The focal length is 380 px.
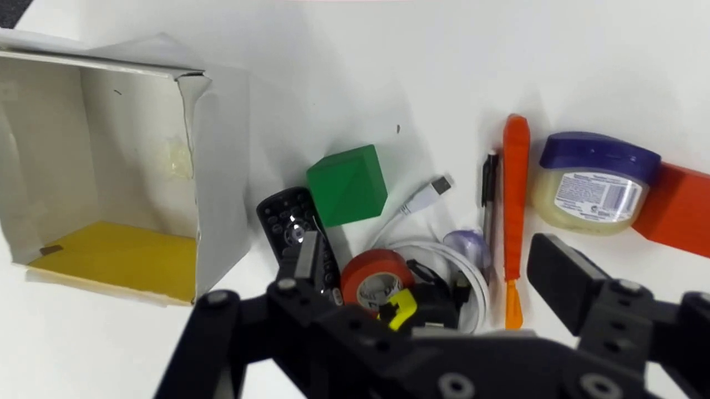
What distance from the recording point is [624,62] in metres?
0.275

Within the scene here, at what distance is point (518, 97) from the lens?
29.5 cm

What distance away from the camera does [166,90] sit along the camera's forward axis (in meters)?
0.351

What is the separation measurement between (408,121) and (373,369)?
26.6 cm

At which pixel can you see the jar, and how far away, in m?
(591, 194), 0.265 m

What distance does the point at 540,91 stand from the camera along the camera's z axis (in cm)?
29.1

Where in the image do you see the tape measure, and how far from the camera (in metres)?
[426,300], 0.323 metres

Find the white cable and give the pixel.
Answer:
[480, 291]

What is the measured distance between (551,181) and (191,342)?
0.267 metres

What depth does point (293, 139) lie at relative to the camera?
1.128 ft

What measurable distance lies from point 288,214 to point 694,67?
32.1 centimetres

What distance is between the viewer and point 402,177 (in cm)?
33.4

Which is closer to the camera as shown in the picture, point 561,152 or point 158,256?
point 561,152

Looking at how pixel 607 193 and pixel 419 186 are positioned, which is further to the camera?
pixel 419 186

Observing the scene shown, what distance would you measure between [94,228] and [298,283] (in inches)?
14.59

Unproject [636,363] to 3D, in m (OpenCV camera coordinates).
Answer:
(0.059, 0.034, 0.078)

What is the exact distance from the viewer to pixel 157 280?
316 millimetres

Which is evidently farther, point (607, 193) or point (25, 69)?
point (25, 69)

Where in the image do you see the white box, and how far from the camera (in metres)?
(222, 183), 0.302 metres

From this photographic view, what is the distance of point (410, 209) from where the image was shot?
13.41 inches

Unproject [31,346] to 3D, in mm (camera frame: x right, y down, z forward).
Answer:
(-427, 199, 510)
